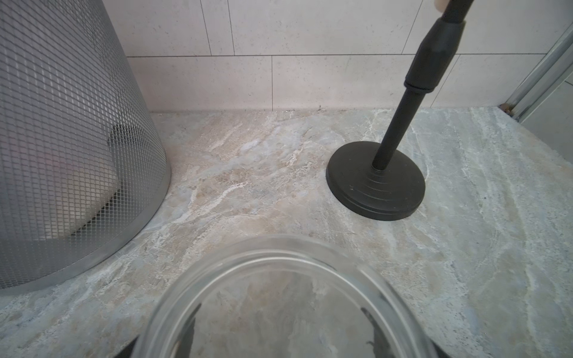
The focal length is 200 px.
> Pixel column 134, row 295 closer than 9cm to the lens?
No.
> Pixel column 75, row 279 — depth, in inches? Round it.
7in.
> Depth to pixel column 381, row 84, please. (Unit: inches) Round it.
14in.
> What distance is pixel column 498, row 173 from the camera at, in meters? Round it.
0.26m.
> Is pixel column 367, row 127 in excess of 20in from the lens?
No.
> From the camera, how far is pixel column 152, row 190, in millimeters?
224mm.
